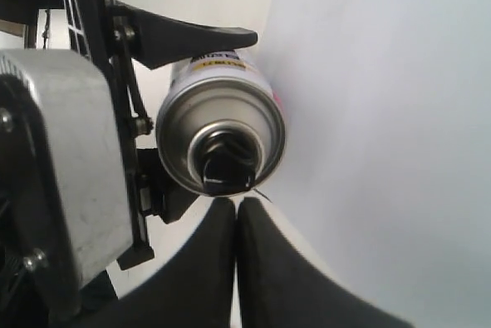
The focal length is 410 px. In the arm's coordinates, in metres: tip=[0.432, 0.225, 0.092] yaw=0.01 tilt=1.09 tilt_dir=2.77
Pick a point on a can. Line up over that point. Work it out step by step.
Can: at (220, 131)
Going straight down, the gripper lands at: (449, 215)
Error right in the image ≈ -0.029 m
Error up in the image ≈ 0.034 m
Image right, in the arm's axes = (cos(yaw), sin(yaw)) = (cos(0.01), sin(0.01)) = (1.000, 0.010)
Image up, in the arm's axes = (-sin(yaw), cos(yaw)) = (-0.010, 1.000)
Move = error right × image right + error up × image up = -0.029 × (1.000, 0.010) + 0.034 × (-0.010, 1.000) = (-0.029, 0.034) m
Goal = tip + move = (0.432, 0.225) + (-0.029, 0.034) = (0.403, 0.259) m
Length of the move = √((-0.029)² + 0.034²) = 0.045 m
Lined up already (within 0.02 m)? 0.045 ≥ 0.02, so no
